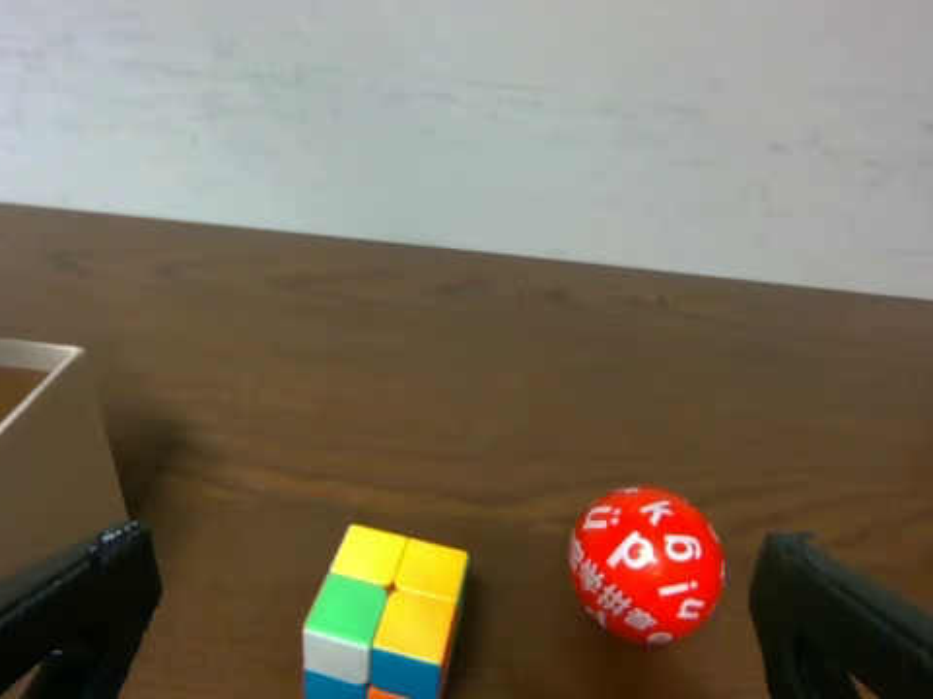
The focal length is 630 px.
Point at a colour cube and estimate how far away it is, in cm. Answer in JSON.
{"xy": [380, 628], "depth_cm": 21.2}
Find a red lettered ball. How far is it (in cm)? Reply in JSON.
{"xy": [648, 565], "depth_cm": 24.1}
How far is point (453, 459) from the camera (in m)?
0.362
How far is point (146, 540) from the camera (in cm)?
9.6
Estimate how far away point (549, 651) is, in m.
0.267
